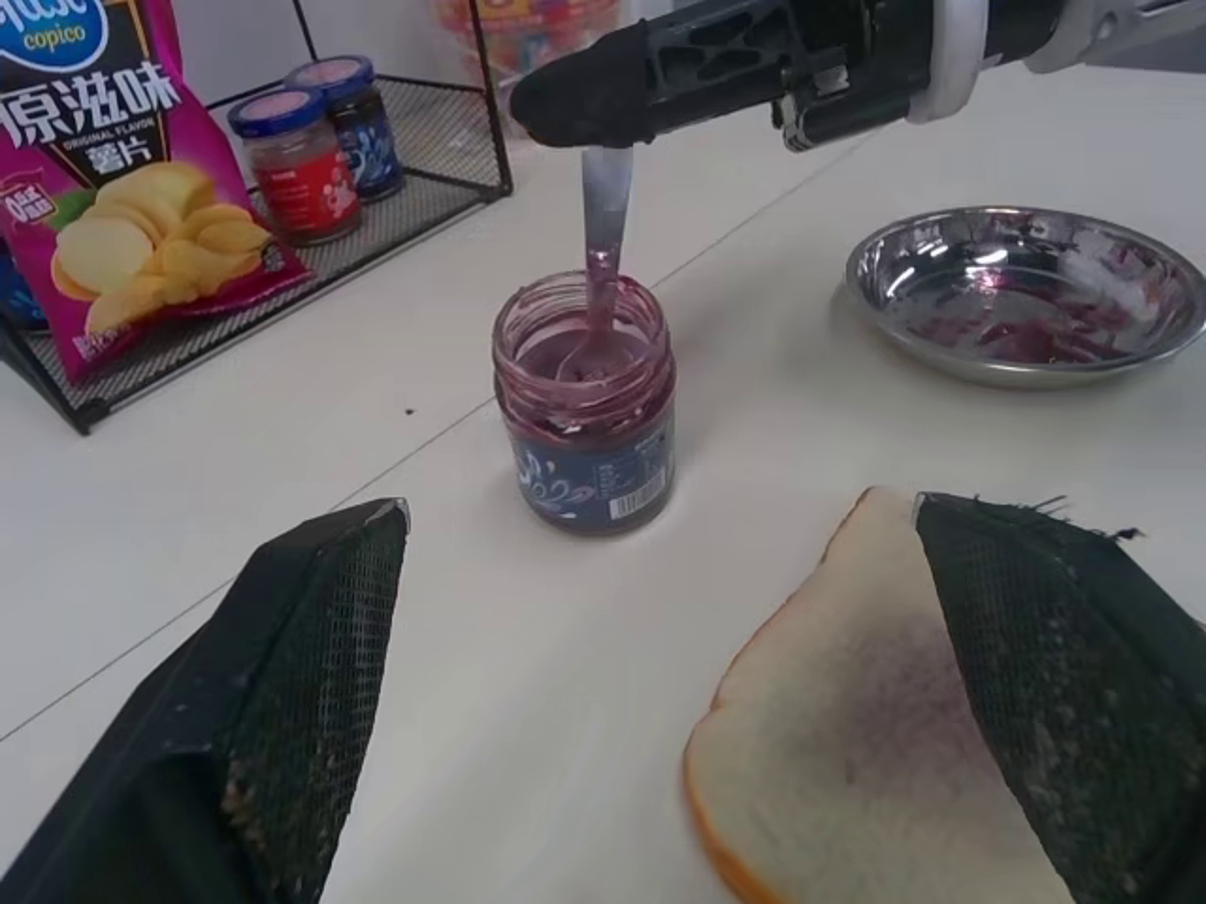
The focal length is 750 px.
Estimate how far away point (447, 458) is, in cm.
30.9
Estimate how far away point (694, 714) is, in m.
0.21
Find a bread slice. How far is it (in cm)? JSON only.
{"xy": [848, 786], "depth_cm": 18.2}
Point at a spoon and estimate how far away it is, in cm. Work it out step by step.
Location: (596, 356)
Opposite edges: (592, 378), (620, 148)
Size in pixels = sqrt((620 - 592)^2 + (378 - 148)^2) = 232 px
Real size: about 7.0 cm
Depth = focal length * real size / size in pixels = 750 * 7.0 / 232 = 22.6 cm
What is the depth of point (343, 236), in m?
0.48
